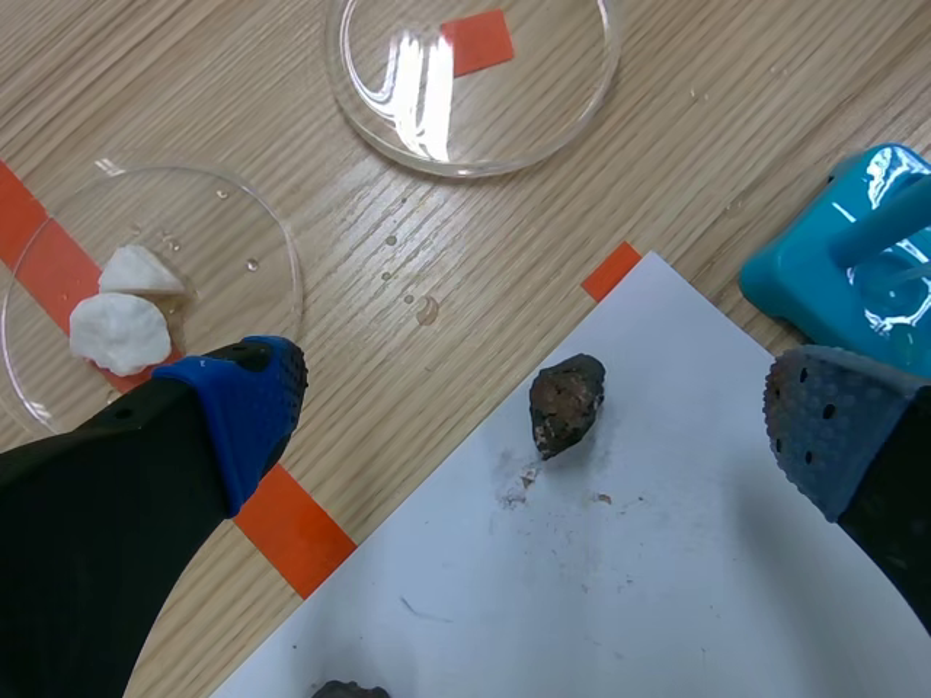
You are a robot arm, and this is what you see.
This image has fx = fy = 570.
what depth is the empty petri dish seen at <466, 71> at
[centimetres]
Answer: The depth is 17.9 centimetres.
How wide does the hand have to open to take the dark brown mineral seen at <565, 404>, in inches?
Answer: Approximately 0.7 inches.
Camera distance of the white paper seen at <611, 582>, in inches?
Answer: The camera is 5.9 inches from the white paper seen at <611, 582>.
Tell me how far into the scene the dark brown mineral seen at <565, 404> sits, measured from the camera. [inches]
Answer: That's 5.5 inches.
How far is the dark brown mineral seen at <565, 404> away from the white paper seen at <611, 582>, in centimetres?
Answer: Roughly 5.1 centimetres in a straight line.
